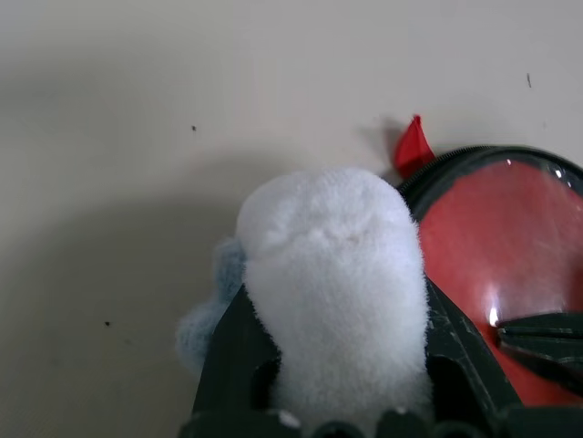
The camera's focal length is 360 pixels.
Estimate the true distance between the spot at (360,212) and the spot at (554,385).
[a] 12.9 cm [b] 9.2 cm
=> [a]
Work out how far the spot at (274,202) is from the camera's viewpoint.
[a] 7.6 cm [b] 15.0 cm [c] 29.3 cm
=> [a]
In the actual world, the spot at (311,192) is how far from the spot at (478,165)?
[a] 18.2 cm [b] 29.3 cm [c] 11.3 cm [d] 47.2 cm
=> [c]
Can you tell how far the spot at (526,372) is from the camera?
[a] 7.7 cm [b] 13.8 cm
=> [b]
Out of the spot at (115,335) and the spot at (360,212), which is closer in?
[a] the spot at (360,212) [b] the spot at (115,335)
=> [a]
Measure how much further back the spot at (554,385) is relative to the spot at (311,192).
[a] 3.9 cm [b] 6.3 cm [c] 2.4 cm [d] 10.1 cm
=> [b]
distance from camera to the spot at (478,165)?
[a] 3.5 cm [b] 15.6 cm [c] 32.9 cm [d] 7.4 cm
=> [b]
Length of the straight line joining the spot at (526,372) and the spot at (115,335)?
[a] 15.0 cm [b] 23.4 cm
=> [a]
